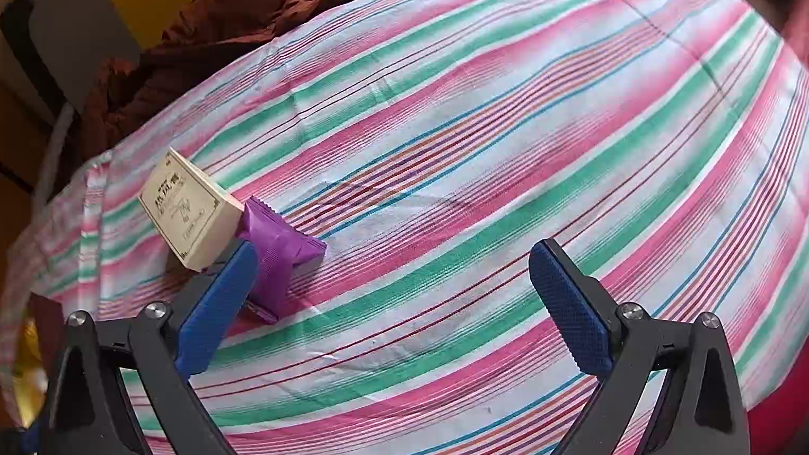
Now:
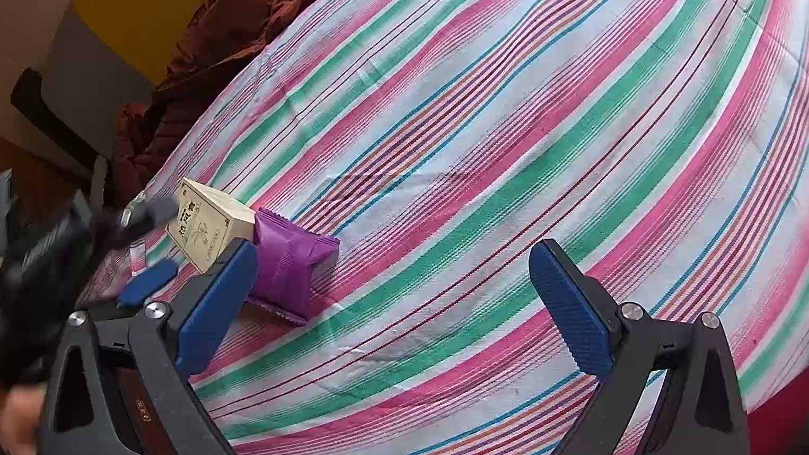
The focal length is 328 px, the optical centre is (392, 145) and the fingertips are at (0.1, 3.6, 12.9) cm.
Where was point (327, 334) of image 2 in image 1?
[298, 337]
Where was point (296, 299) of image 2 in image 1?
[273, 297]
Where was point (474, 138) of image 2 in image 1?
[477, 172]
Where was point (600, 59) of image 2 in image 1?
[600, 123]
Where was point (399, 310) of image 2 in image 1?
[382, 322]
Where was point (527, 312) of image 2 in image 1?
[507, 337]
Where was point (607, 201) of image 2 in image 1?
[589, 247]
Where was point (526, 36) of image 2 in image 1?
[538, 90]
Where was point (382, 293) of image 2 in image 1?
[365, 303]
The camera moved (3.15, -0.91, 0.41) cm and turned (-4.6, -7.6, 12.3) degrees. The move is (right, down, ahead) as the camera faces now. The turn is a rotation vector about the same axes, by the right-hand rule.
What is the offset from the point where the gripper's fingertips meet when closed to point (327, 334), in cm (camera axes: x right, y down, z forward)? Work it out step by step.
Same point in image 1: (298, 337)
Lens distortion: significant, but it mostly cancels in the depth
Corrected for the turn = (298, 337) rotated by (4.6, 7.6, -12.3) degrees = (383, 310)
Shift in x = 383 − 327 = 56 px
Pixels from centre = 383 − 392 = -9 px
Depth = (focal length × move right − pixels from centre × move ahead) ÷ shift = (328 × 3.15 − (-9) × 0.41) ÷ 56 = (1033.2 − (-3.69)) ÷ 56 = 1036.89 ÷ 56 = 18.5 cm
Right of the camera ≈ -4.2 cm
Down from the camera ≈ 12.4 cm
From the fingertips = (right, down, depth) − fingertips = (-4.2, 12.4, 18.5) − (0.1, 3.6, 12.9) = (-4.3, 8.8, 5.6) cm
Would the fingertips close on that exact spot? no
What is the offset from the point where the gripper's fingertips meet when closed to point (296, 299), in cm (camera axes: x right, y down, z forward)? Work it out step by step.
Same point in image 1: (273, 297)
Lens distortion: significant, but it mostly cancels in the depth
Corrected for the turn = (273, 297) rotated by (4.6, 7.6, -12.3) degrees = (353, 278)
Shift in x = 353 − 296 = 57 px
Pixels from centre = 353 − 392 = -39 px
Depth = (focal length × move right − pixels from centre × move ahead) ÷ shift = (328 × 3.15 − (-39) × 0.41) ÷ 57 = (1033.2 − (-15.99)) ÷ 57 = 1049.19 ÷ 57 = 18.4 cm
Right of the camera ≈ -6.1 cm
Down from the camera ≈ 9.7 cm
From the fingertips = (right, down, depth) − fingertips = (-6.1, 9.7, 18.4) − (0.1, 3.6, 12.9) = (-6.2, 6.1, 5.5) cm
Would the fingertips close on that exact spot? no
